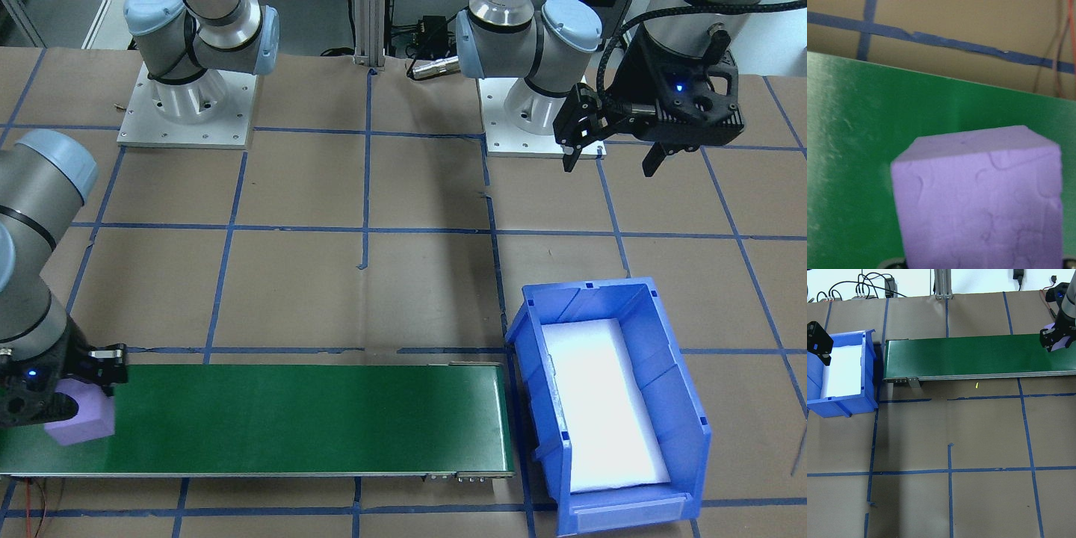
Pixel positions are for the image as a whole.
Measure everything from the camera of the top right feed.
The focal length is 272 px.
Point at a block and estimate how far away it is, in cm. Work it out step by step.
Position in the image: (981, 203)
Endpoints: (895, 204), (1061, 204)
Size in pixels = 1061 - 895 = 166 px
Actual size ≈ 6.2 cm
Distance = focal length · actual size / size in pixels = 272 · 6.2 / 166 = 10.2 cm
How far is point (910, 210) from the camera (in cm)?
10.1
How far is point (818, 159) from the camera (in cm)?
18.8
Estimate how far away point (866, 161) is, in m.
0.19
